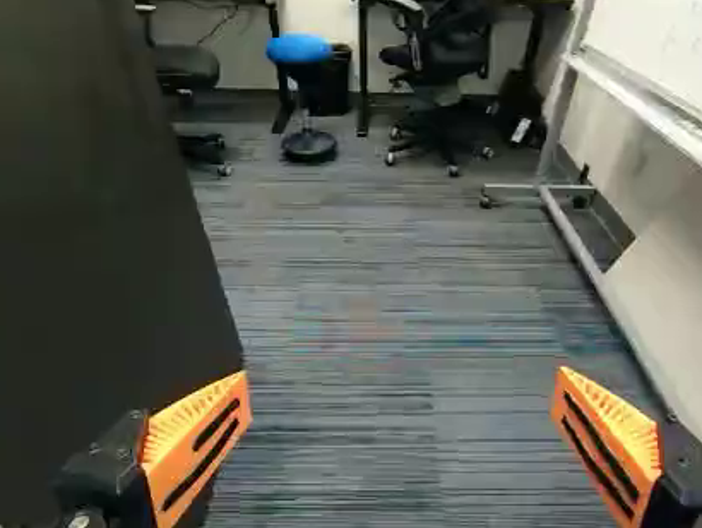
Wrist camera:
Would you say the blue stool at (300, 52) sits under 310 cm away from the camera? yes
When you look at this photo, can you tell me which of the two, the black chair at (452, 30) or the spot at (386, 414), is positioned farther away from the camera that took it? black chair at (452, 30)
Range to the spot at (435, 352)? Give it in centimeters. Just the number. 128.1
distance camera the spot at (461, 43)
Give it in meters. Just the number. 2.012
